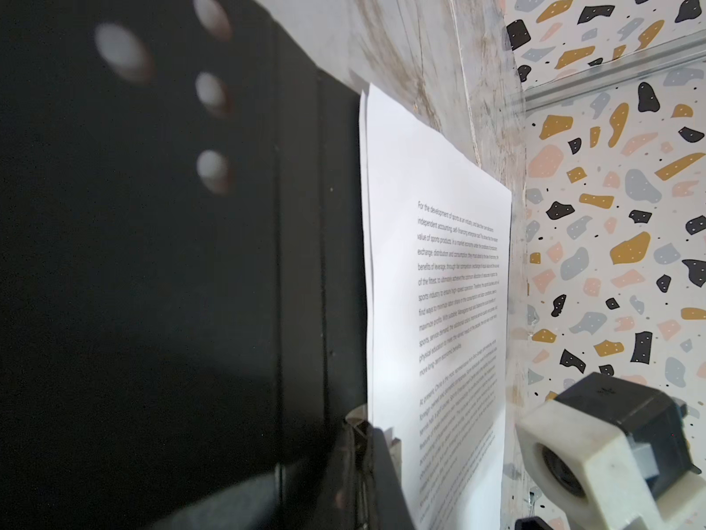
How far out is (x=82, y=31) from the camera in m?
0.048

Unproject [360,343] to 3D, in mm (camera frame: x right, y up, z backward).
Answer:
(3, -26, -102)

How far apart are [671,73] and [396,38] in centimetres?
61.9

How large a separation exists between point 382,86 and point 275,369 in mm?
112

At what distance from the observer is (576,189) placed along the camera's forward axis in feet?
1.764

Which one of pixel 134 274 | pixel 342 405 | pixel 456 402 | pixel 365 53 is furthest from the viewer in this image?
pixel 456 402

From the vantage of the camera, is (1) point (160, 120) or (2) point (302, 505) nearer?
(1) point (160, 120)

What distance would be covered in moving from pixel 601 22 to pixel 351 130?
1.787 feet

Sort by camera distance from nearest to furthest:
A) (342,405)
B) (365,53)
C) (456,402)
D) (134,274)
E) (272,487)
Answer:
(134,274)
(272,487)
(342,405)
(365,53)
(456,402)

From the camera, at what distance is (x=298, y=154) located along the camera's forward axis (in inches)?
3.25

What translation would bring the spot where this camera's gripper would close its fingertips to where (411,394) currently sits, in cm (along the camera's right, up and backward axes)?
(2.4, 0.1, -3.6)

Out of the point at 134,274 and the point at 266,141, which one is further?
the point at 266,141

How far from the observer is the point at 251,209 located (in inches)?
2.77

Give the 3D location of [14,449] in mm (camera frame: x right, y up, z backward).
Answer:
(-45, -23, -40)

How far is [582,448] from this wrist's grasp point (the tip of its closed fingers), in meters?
0.073

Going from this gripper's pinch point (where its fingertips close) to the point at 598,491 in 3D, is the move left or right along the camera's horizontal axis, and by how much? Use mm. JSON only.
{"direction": "right", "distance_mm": 79}

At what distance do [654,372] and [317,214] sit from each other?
67.5 centimetres

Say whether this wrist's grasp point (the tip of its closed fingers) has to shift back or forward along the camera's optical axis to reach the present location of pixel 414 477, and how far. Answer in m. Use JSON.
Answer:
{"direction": "forward", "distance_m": 0.039}

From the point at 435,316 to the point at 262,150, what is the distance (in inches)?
4.42

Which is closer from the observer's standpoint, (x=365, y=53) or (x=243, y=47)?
(x=243, y=47)

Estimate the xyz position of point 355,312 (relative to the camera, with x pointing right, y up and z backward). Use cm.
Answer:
(0.1, -1.5, -10.0)

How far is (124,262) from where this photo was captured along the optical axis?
0.165 feet

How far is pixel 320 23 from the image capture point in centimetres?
9.5

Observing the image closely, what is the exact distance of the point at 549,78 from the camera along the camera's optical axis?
529 millimetres

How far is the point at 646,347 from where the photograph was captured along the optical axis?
1.576 ft

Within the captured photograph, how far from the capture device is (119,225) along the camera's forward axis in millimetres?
50
